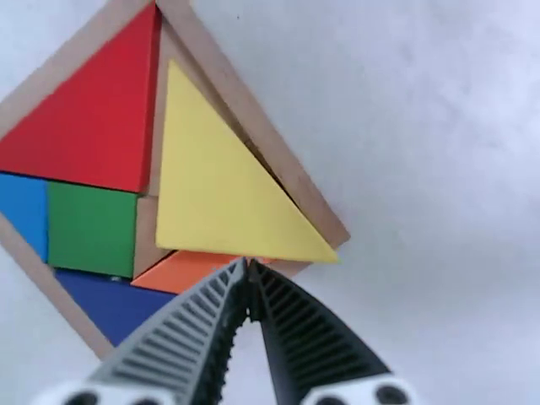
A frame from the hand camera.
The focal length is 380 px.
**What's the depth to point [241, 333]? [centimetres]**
16.6 cm

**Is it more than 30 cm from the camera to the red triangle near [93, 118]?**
Nope

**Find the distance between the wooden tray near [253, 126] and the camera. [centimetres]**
14.5 cm

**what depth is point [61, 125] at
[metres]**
0.146 m

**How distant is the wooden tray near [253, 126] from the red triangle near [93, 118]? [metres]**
0.061 m

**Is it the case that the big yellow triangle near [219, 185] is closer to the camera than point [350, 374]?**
Nope

